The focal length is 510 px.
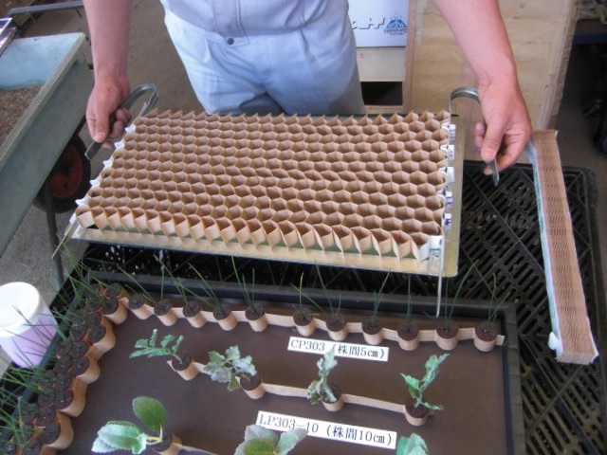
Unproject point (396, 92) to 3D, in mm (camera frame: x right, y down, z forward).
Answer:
(432, -625, 2361)

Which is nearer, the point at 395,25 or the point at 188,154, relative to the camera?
the point at 188,154

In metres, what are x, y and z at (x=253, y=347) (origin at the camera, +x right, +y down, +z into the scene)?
(-0.08, 0.19, 0.83)

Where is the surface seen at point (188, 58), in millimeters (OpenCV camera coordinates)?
(-268, -394, 1189)

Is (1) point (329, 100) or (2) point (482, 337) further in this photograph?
(1) point (329, 100)

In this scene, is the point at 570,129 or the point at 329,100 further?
the point at 570,129

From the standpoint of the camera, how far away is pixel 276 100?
128 cm

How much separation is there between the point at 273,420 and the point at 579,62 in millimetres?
2338

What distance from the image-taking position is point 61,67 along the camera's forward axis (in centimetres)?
158

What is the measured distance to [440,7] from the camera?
917 mm

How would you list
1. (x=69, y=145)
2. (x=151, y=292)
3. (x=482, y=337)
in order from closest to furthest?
(x=482, y=337), (x=151, y=292), (x=69, y=145)

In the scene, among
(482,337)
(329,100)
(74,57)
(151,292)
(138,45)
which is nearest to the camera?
(482,337)

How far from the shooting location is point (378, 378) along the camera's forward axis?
759 mm

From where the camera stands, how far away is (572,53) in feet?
7.89

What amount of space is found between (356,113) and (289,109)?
183 mm

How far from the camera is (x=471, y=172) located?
1.00 metres

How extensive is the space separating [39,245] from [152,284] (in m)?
1.51

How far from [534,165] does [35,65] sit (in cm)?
176

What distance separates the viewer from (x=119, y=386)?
822mm

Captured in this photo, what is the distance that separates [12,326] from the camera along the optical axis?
2.81ft

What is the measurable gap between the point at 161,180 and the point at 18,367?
1.35 feet

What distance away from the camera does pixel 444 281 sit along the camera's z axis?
33.1 inches

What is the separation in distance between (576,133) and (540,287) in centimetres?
157
